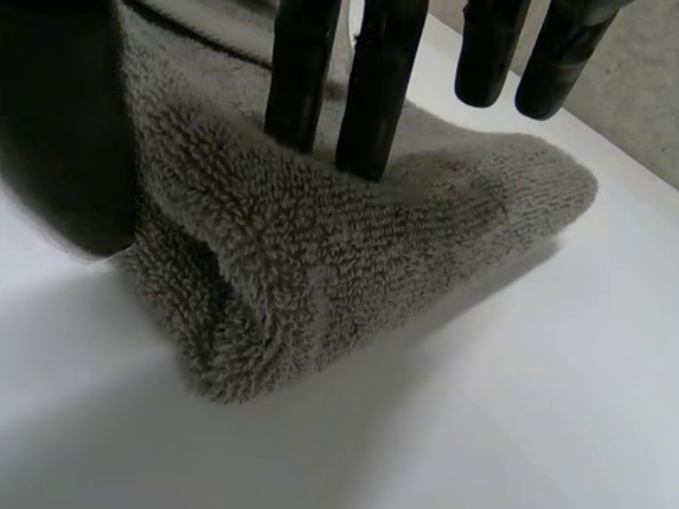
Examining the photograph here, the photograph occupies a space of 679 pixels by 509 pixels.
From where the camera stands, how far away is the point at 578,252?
0.33 meters

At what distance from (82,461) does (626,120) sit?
2.104 feet

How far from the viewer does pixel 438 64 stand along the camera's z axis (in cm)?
52.8

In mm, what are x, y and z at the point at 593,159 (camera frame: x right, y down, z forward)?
(235, -88, 522)

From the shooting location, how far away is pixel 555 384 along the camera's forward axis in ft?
0.80

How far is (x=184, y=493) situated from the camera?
15.5 cm

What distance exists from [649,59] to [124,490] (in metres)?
0.65

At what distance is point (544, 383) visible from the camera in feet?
0.79

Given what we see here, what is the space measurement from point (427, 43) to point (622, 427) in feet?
1.45

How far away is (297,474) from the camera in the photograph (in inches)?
6.76

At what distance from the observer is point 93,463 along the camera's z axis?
15.2cm

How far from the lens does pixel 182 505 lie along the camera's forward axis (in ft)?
0.50

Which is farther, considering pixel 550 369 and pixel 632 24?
pixel 632 24

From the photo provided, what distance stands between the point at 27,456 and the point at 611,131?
651 mm

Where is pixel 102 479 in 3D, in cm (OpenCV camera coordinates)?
(-6.7, 6.4, 15.0)

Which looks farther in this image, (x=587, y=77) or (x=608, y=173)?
(x=587, y=77)

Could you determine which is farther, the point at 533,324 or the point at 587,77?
the point at 587,77

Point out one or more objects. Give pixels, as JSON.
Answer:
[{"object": "towel", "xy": [327, 259]}]
